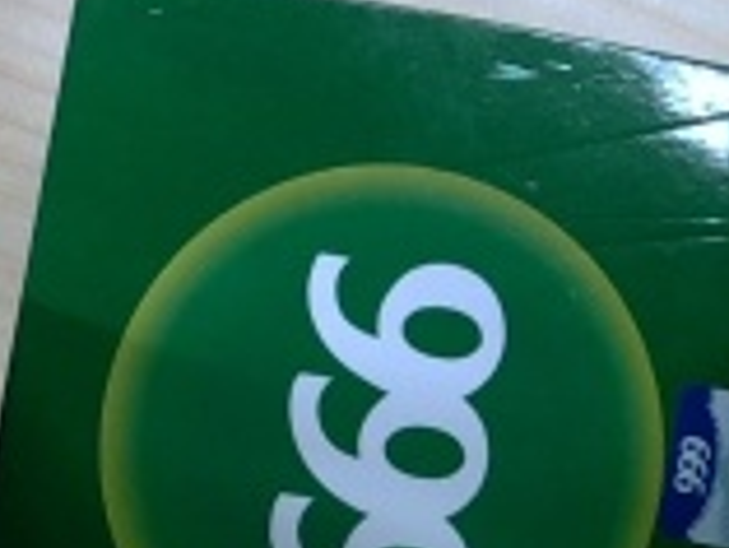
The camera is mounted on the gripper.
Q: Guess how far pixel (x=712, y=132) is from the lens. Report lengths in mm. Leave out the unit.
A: 102
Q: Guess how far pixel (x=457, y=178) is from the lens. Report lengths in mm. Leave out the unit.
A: 99
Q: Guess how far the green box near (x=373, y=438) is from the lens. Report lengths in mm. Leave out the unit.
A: 96
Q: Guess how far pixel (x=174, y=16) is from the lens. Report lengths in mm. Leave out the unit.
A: 98
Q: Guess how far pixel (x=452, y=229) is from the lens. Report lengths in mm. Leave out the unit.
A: 99
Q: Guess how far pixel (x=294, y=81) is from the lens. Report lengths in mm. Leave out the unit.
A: 98
